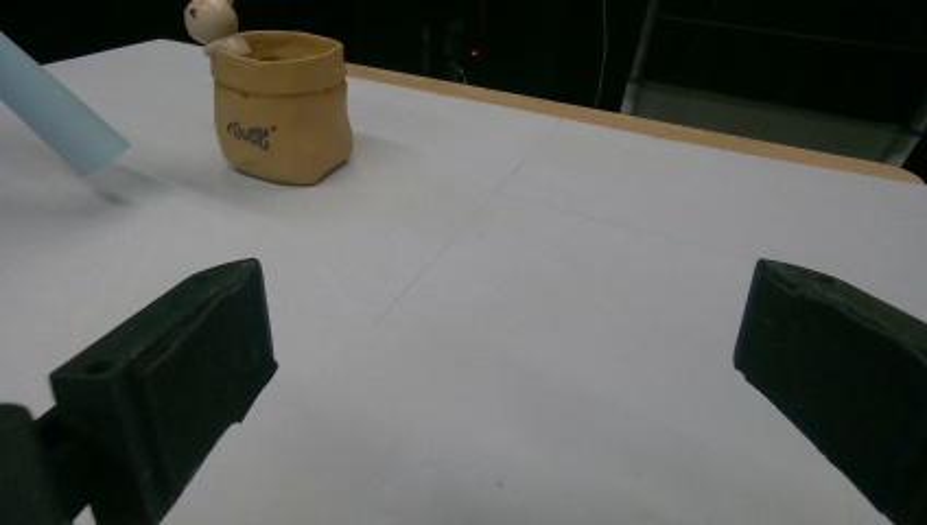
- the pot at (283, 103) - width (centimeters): 7.8
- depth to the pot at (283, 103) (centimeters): 26.8
